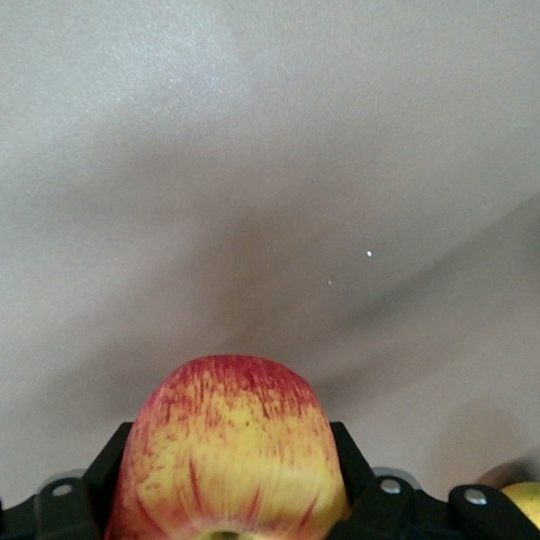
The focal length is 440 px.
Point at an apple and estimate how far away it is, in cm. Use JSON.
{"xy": [230, 458], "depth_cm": 11.5}
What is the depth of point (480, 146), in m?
0.17
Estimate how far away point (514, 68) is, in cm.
16.5
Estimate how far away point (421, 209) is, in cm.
17.7
